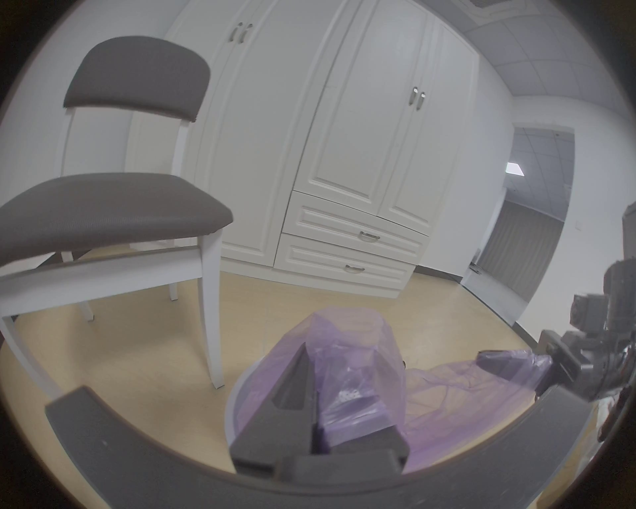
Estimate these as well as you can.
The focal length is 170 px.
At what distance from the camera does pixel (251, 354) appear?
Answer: Looks like 45.8 cm.
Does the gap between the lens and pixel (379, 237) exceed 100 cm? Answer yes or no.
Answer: no
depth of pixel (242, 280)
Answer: Around 77.1 cm.
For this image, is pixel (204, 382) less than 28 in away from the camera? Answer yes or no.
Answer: yes
